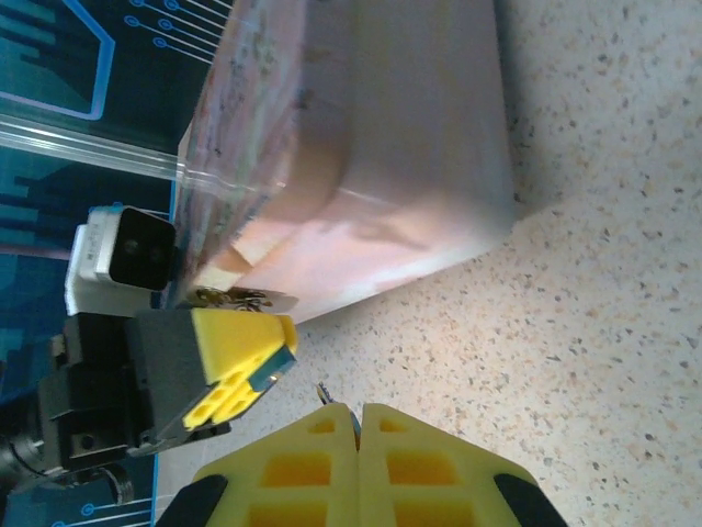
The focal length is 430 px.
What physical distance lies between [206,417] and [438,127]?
0.543 ft

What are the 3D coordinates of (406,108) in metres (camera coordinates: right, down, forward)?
(0.015, -0.046, 0.123)

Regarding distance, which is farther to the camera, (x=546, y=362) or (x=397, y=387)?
(x=397, y=387)

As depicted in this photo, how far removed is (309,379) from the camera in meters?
0.314

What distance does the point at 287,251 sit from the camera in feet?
0.501

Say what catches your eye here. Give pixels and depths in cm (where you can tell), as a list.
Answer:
- key [321,392]
- padlock [233,294]: 20.3 cm

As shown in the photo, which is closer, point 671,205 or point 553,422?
point 671,205

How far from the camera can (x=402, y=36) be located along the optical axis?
0.424ft

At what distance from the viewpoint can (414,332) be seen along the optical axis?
22.8 cm

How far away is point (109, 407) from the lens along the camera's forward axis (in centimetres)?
19.1

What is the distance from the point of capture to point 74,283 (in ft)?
0.714

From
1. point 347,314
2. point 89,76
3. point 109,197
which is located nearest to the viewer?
point 347,314

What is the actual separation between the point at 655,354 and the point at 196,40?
673 millimetres

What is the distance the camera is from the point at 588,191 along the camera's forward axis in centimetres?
15.9

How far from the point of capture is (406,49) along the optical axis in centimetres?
12.9

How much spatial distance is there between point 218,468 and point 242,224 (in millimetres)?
82

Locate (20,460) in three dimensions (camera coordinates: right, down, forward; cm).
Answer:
(-16.9, 9.8, 21.6)

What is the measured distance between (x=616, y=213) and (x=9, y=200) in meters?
0.924
